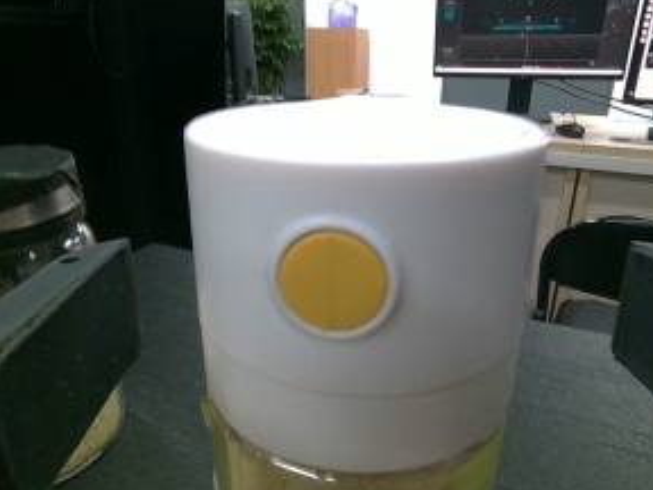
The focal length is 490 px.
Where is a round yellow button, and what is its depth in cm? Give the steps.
Position in the image: (332, 275)
Edges: (280, 280), (386, 280)
Size in pixels = 386 − 280 = 106 px
Actual size ≈ 1.4 cm
Depth = focal length × actual size ÷ size in pixels = 490 × 1.4 ÷ 106 = 6.5 cm
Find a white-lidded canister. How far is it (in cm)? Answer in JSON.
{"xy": [366, 196], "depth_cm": 5.8}
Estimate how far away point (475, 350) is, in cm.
7.0
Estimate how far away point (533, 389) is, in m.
0.215
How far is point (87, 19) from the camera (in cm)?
136.9
